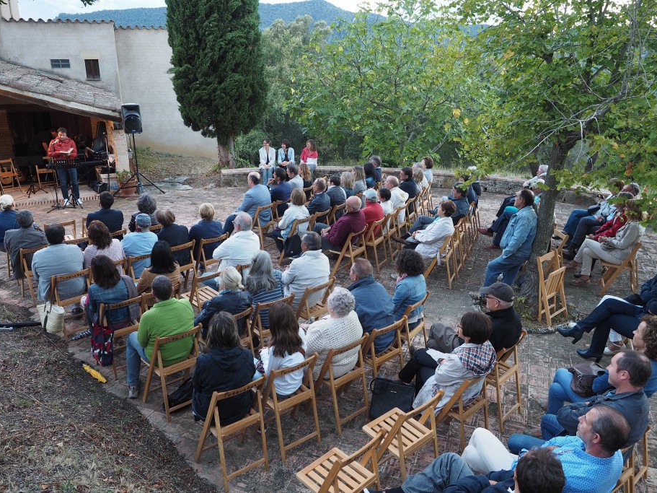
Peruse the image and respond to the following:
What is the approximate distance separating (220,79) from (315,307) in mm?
10658

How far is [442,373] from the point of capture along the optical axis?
3.85m

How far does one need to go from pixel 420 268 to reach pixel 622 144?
2357mm

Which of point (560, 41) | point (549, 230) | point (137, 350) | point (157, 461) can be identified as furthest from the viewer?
point (549, 230)

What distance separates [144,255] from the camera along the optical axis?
5.92m

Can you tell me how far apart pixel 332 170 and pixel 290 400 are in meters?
9.22

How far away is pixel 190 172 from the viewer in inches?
630

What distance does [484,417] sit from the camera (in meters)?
4.17

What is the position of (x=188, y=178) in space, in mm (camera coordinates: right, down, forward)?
(-4099, -1984, 14729)

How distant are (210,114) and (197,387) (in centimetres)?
1208

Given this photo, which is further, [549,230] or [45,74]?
[45,74]

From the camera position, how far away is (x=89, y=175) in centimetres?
1339

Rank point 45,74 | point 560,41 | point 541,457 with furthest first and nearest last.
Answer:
point 45,74
point 560,41
point 541,457

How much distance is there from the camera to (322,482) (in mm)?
3104

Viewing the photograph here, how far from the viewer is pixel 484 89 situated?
12.9m

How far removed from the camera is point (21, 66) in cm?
1540

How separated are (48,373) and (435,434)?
352 centimetres

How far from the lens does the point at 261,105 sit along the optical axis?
1499 cm

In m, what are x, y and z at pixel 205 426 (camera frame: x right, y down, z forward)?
(-0.87, 1.28, 3.58)

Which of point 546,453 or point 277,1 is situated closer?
point 546,453

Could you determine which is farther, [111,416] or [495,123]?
[495,123]

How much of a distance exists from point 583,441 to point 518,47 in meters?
4.22

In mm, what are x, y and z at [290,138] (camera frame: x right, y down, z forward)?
(-1640, -4590, 21606)
